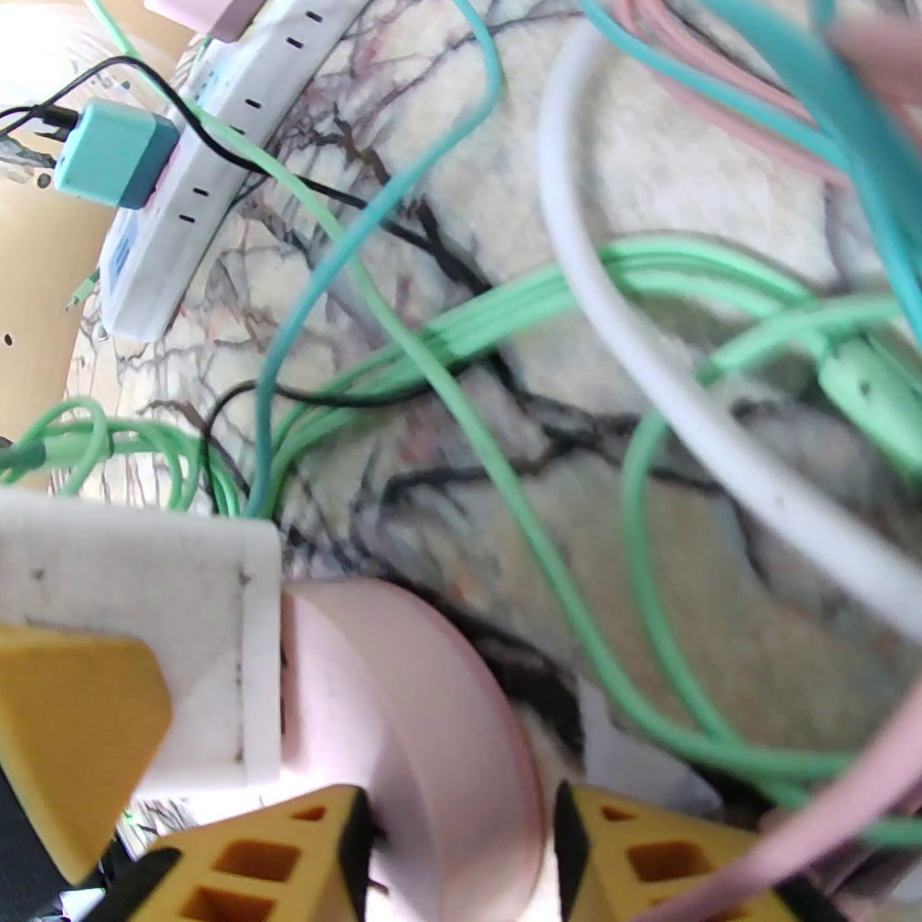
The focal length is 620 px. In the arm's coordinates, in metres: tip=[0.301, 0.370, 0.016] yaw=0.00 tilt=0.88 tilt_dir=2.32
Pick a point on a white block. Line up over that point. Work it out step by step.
White block: at (193, 586)
Where the gripper would land: (483, 765)
Error right in the image ≈ -0.039 m
Error up in the image ≈ 0.029 m
Image right, in the arm's axes = (cos(yaw), sin(yaw)) = (cos(0.00), sin(0.00)) = (1.000, 0.000)
Image up, in the arm's axes = (-sin(yaw), cos(yaw)) = (0.000, 1.000)
Move = error right × image right + error up × image up = -0.039 × (1.000, 0.000) + 0.029 × (0.000, 1.000) = (-0.039, 0.029) m
Target = tip + move = (0.301, 0.370) + (-0.039, 0.029) = (0.262, 0.399) m
Length of the move = √((-0.039)² + 0.029²) = 0.049 m
Lined up to begin with (within 0.02 m)? 0.049 ≥ 0.02, so no
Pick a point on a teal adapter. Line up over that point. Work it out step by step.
Teal adapter: at (115, 154)
Where the gripper would land: (483, 765)
Error right in the image ≈ -0.163 m
Error up in the image ≈ 0.186 m
Image right, in the arm's axes = (cos(yaw), sin(yaw)) = (cos(0.00), sin(0.00)) = (1.000, 0.000)
Image up, in the arm's axes = (-sin(yaw), cos(yaw)) = (0.000, 1.000)
Move = error right × image right + error up × image up = -0.163 × (1.000, 0.000) + 0.186 × (0.000, 1.000) = (-0.163, 0.186) m
Target = tip + move = (0.301, 0.370) + (-0.163, 0.186) = (0.138, 0.556) m
Length of the move = √((-0.163)² + 0.186²) = 0.247 m
Lined up to begin with (within 0.02 m)? 0.247 ≥ 0.02, so no
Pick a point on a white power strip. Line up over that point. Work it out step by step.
White power strip: at (246, 82)
Where the gripper would land: (483, 765)
Error right in the image ≈ -0.111 m
Error up in the image ≈ 0.202 m
Image right, in the arm's axes = (cos(yaw), sin(yaw)) = (cos(0.00), sin(0.00)) = (1.000, 0.000)
Image up, in the arm's axes = (-sin(yaw), cos(yaw)) = (0.000, 1.000)
Move = error right × image right + error up × image up = -0.111 × (1.000, 0.000) + 0.202 × (0.000, 1.000) = (-0.111, 0.202) m
Target = tip + move = (0.301, 0.370) + (-0.111, 0.202) = (0.190, 0.572) m
Length of the move = √((-0.111)² + 0.202²) = 0.230 m
Lined up to begin with (within 0.02 m)? 0.230 ≥ 0.02, so no
